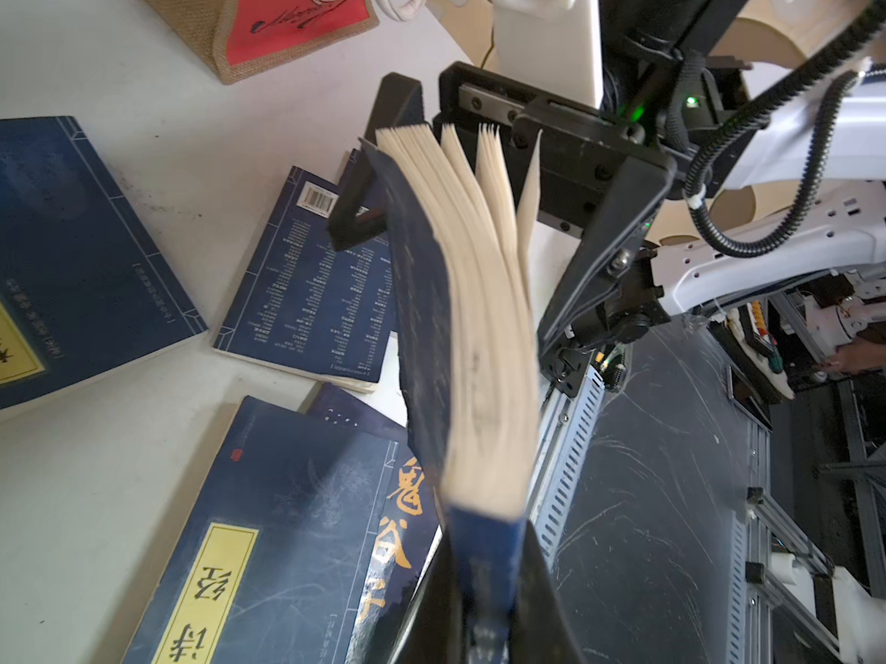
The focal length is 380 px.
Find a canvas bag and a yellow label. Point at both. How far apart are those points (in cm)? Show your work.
Canvas bag: at (246, 31), depth ≈ 35.3 cm
Yellow label: at (194, 630), depth ≈ 23.0 cm
Difference in the image plane ≈ 43.8 cm
Depth difference = 35.3 − 23.0 = 12.3 cm
Total distance = √(difference in the image plane² + depth difference²) = √(43.8² + 12.3²) = 45.5 cm
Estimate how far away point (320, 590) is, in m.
0.277
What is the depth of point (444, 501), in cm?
6.8
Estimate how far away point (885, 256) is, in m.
0.328
